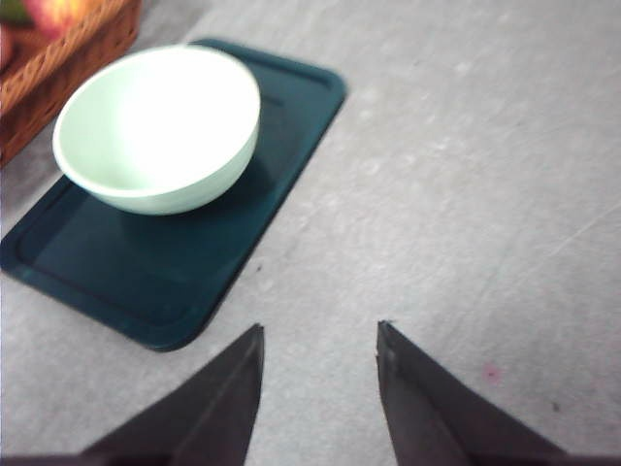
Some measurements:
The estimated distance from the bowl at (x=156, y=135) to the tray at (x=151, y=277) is 4.5 in.
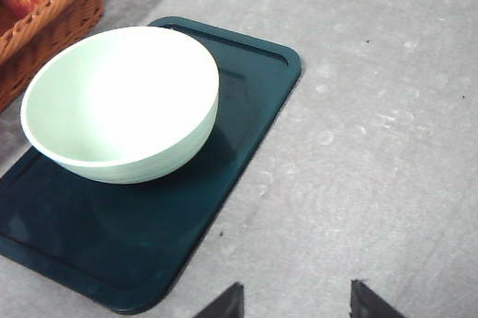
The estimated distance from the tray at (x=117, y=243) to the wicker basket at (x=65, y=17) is 8.8 in.
